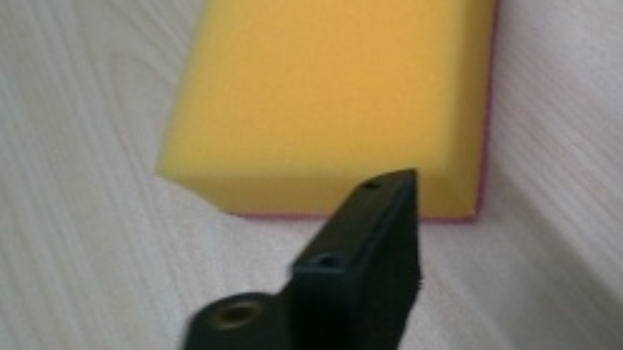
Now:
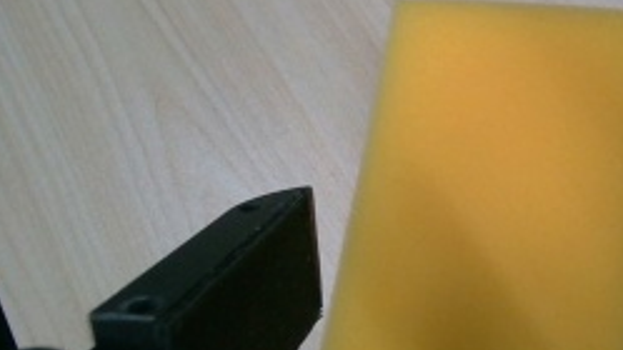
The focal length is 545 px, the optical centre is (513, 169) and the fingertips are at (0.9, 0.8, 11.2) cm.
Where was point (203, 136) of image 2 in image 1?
[117, 14]
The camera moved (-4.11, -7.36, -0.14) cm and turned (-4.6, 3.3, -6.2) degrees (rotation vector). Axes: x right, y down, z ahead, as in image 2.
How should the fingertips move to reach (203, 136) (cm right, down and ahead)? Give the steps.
Same point in image 1: (117, 14)
Lens distortion: small
Without the rotation = (117, 14) rotated by (4.6, -3.3, 6.2) degrees = (77, -90)
Parallax in y = -90 - 136 = -226 px
Pixels from centre = -90 - 169 = -259 px
Depth = (focal length × move down - pixels from centre × move ahead) / parallax = (545 × (-7.36) - (-259) × (-0.14)) / (-226) = (-4011.2 - 36.26) / (-226) = -4047.46 / (-226) = 17.9 cm
Right of the camera = (x - centre x) × depth / focal length = (203 - 513) × 17.9 / 545 = -10.2 cm
Down from the camera = (y - centre y) × depth / focal length = (136 - 169) × 17.9 / 545 = -1.1 cm
From the fingertips = (right, down, depth) - fingertips = (-10.2, -1.1, 17.9) - (0.9, 0.8, 11.2) = (-11.1, -1.9, 6.7) cm
Would closing now pinch that exact spot? no
